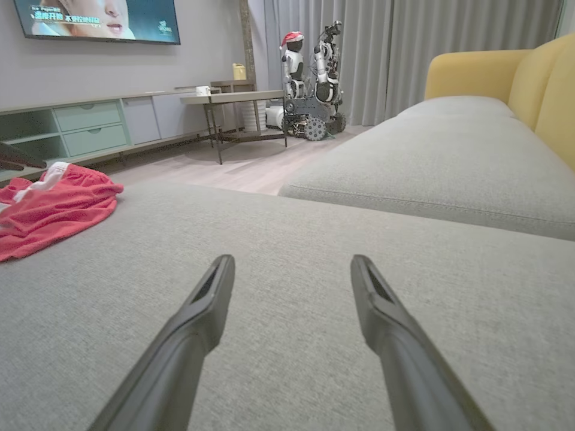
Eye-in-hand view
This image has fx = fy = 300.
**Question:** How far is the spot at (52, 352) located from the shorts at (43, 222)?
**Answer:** ~21 cm.

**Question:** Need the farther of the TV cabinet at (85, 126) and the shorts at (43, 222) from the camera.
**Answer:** The TV cabinet.

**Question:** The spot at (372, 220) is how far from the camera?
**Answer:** ~31 cm.

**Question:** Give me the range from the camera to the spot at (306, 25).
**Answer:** ~350 cm.

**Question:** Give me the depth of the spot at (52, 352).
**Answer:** ~17 cm.

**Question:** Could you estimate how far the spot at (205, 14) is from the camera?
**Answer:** ~289 cm.

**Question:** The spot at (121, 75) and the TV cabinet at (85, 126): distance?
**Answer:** ~68 cm.

